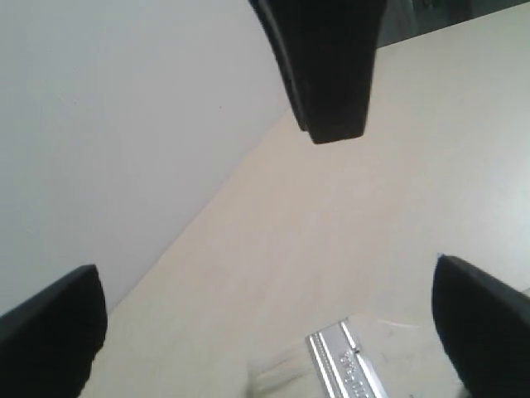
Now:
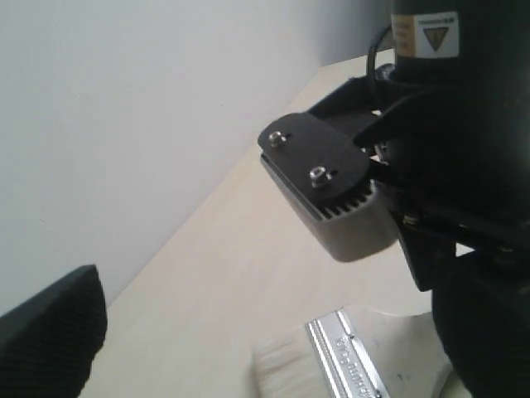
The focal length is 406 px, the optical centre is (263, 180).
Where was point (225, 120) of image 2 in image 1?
[224, 122]
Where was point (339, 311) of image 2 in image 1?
[344, 322]
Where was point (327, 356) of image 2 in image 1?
[329, 373]
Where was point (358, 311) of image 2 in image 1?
[364, 322]
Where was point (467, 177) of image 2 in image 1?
moved
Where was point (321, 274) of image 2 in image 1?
[324, 281]
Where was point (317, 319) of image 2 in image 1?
[319, 332]
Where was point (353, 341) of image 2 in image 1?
[358, 356]
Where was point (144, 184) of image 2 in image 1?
[138, 191]
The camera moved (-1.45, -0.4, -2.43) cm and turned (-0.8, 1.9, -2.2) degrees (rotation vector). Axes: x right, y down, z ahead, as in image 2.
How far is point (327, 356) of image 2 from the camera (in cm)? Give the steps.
Match in image 1: (329, 373)
Lens distortion: small
With the camera's turn undone = (329, 373) rotated by (0.8, -1.9, 2.2) degrees = (308, 367)
Parallax in x = 308 - 327 = -19 px
Pixels from centre = 308 - 263 = 45 px
Depth = (focal length · move right - pixels from centre · move ahead) / parallax = (406 · (-1.45) - 45 · (-2.43)) / (-19) = (-588.7 - (-109.35)) / (-19) = -479.35 / (-19) = 25.2 cm
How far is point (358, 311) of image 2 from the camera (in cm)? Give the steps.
Match in image 1: (364, 322)
Lens distortion: small
With the camera's turn undone = (364, 322) rotated by (0.8, -1.9, 2.2) degrees = (344, 318)
Parallax in x = 344 - 358 = -14 px
Pixels from centre = 344 - 263 = 81 px
Depth = (focal length · move right - pixels from centre · move ahead) / parallax = (406 · (-1.45) - 81 · (-2.43)) / (-14) = (-588.7 - (-196.83)) / (-14) = -391.87 / (-14) = 28.0 cm
